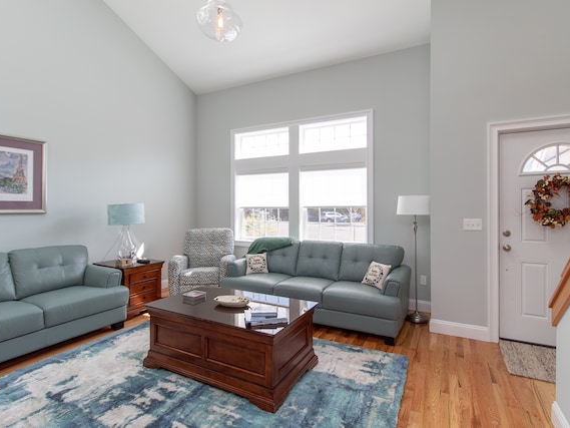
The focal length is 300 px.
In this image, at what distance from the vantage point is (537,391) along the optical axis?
211 cm

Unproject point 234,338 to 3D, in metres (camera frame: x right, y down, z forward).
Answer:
(-0.34, 0.85, 2.09)

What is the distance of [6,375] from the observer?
2.43 metres

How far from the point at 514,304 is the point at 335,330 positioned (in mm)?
1795

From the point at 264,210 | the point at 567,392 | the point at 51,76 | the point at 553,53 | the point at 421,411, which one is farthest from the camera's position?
the point at 264,210

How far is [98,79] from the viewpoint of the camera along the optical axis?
410 centimetres

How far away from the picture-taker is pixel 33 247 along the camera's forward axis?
3.55m

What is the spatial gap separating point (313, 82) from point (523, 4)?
2.49 metres

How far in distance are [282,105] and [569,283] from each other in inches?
160

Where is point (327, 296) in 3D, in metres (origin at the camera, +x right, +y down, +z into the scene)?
(0.45, 0.86, 3.17)

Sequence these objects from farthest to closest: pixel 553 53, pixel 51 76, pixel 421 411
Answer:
pixel 51 76
pixel 553 53
pixel 421 411

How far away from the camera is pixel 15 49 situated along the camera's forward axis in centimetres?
334

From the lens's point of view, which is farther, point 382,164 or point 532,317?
point 382,164

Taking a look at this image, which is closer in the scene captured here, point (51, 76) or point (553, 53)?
point (553, 53)

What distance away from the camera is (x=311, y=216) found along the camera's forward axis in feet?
14.9

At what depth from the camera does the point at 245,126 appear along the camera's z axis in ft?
16.6

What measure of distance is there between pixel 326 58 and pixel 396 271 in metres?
3.01

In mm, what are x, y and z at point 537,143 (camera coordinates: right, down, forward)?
(2403, -666, 2794)

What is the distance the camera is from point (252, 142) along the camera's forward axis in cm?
513

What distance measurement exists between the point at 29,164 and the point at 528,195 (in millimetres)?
5208

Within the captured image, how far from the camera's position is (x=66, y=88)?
3.78 meters

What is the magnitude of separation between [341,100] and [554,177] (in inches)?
103
